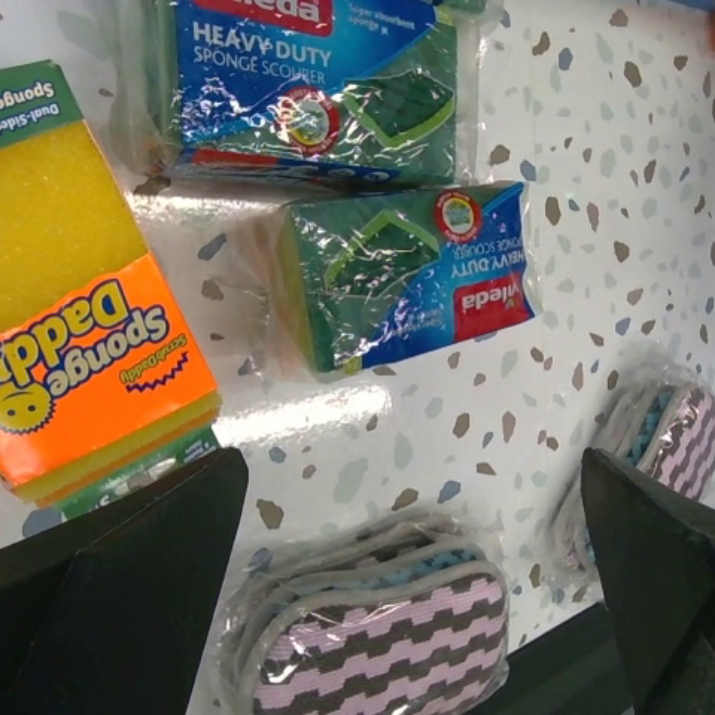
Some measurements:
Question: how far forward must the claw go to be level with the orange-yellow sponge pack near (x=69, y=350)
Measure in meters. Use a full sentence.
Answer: The gripper's remaining advance to be level with the orange-yellow sponge pack near (x=69, y=350) is 0.043m.

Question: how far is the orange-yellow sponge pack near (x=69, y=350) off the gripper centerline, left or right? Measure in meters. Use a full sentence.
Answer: The off-center distance of the orange-yellow sponge pack near (x=69, y=350) from the gripper centerline is 0.108m left.

